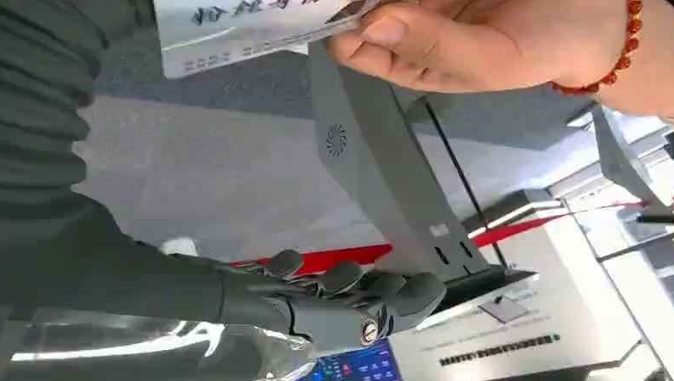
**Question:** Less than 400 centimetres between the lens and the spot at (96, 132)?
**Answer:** Yes.

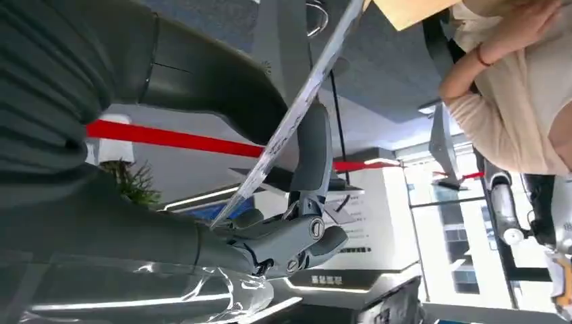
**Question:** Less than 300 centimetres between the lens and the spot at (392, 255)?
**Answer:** No.

